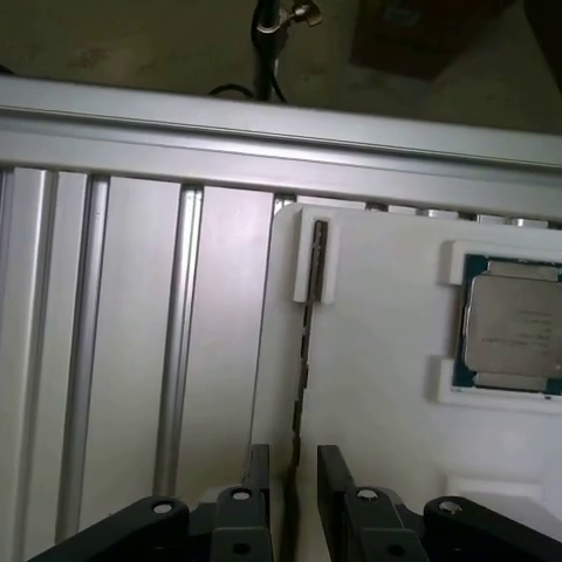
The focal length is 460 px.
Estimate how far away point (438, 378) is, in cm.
18.3
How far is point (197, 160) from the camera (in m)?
0.194
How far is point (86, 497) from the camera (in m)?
0.192
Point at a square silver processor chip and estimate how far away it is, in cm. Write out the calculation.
Pixel: (516, 319)
Endpoints: (515, 373), (522, 277)
Size in pixels = sqrt((522 - 515)^2 + (373 - 277)^2) = 96 px
Physical size ≈ 3.8 cm
Depth = focal length * physical size / size in pixels = 460 * 3.8 / 96 = 18.2 cm
